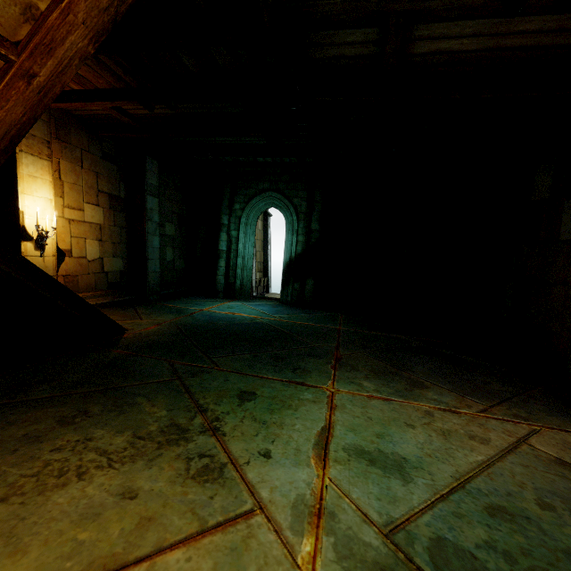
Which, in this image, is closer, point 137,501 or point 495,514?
point 137,501

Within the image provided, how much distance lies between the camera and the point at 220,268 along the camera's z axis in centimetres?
1162

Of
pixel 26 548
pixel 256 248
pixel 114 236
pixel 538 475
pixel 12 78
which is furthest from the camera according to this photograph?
pixel 256 248

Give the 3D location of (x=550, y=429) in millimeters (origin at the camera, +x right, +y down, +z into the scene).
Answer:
(3330, 1814, 3594)

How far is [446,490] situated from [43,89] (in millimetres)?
5020

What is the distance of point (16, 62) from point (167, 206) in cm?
930

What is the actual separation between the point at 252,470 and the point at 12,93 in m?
3.87

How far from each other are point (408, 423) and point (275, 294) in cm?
1760

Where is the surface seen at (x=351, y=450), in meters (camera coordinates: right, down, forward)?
(0.66, 1.65, 2.85)

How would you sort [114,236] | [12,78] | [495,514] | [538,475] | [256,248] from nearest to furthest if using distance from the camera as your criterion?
[495,514] < [12,78] < [538,475] < [114,236] < [256,248]

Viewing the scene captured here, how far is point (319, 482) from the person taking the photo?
2402 mm

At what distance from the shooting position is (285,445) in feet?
9.29

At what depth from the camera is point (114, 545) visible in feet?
5.76

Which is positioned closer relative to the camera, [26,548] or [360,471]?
[26,548]

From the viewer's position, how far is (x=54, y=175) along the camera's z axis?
22.6 feet

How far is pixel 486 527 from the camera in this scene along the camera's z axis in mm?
2109

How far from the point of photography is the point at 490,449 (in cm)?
307

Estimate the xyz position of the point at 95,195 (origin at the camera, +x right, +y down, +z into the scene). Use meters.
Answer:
(-5.34, -2.51, 8.01)

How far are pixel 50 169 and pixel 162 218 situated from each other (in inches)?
186

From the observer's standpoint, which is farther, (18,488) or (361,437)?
(361,437)

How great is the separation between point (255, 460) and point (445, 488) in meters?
1.66

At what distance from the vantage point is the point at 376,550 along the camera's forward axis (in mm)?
1873

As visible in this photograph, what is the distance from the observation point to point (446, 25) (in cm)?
373
